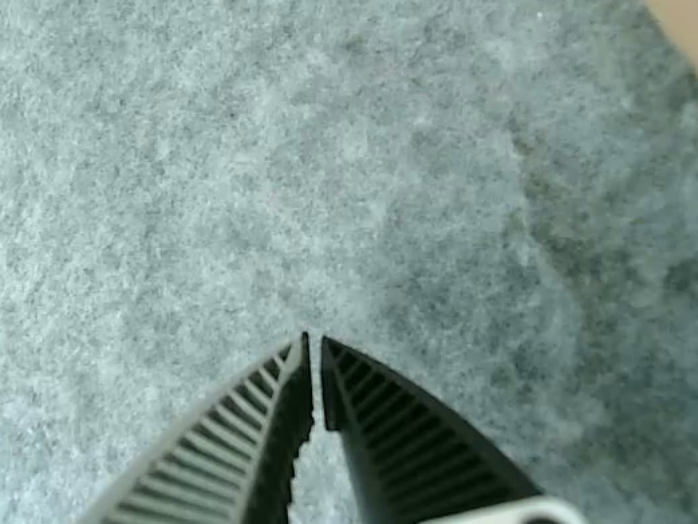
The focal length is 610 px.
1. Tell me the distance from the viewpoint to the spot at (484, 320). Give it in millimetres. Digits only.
143
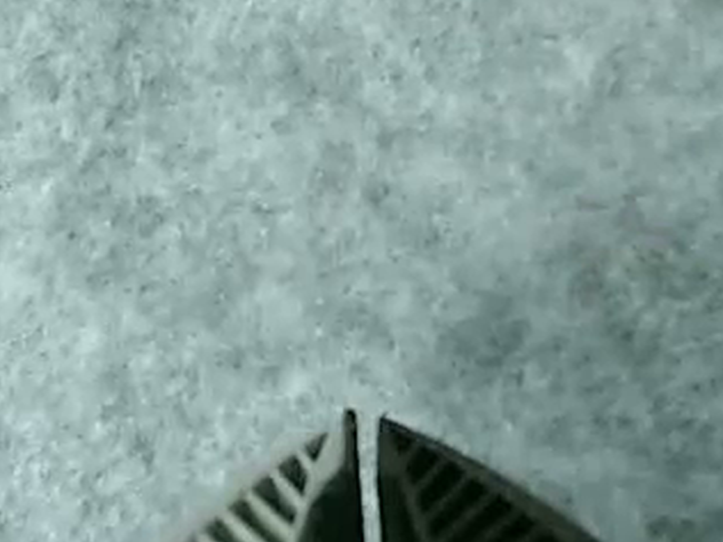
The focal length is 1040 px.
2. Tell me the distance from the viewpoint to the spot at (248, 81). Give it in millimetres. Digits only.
155
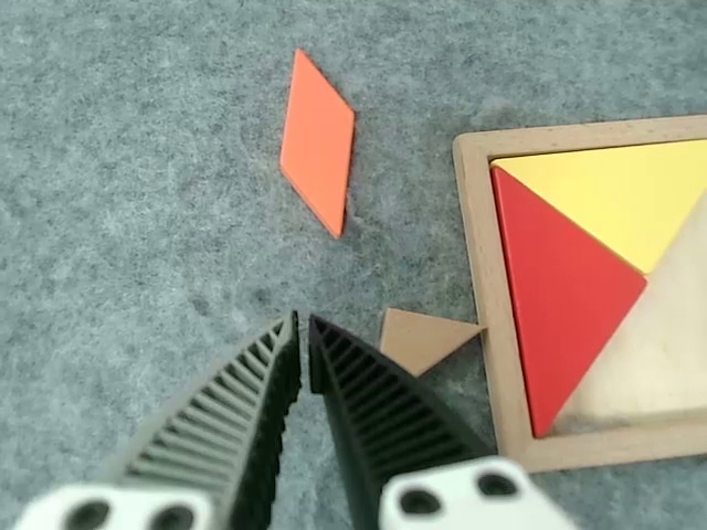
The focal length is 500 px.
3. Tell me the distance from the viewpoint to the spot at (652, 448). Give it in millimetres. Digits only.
166
